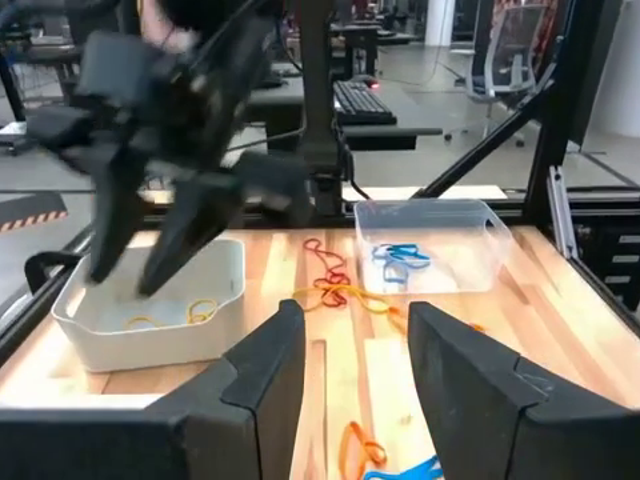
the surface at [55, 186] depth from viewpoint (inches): 125.8
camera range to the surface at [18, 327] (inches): 19.8
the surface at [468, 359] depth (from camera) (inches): 2.9
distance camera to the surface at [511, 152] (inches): 145.1
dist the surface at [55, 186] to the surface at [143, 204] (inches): 136.5
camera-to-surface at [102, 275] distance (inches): 10.4
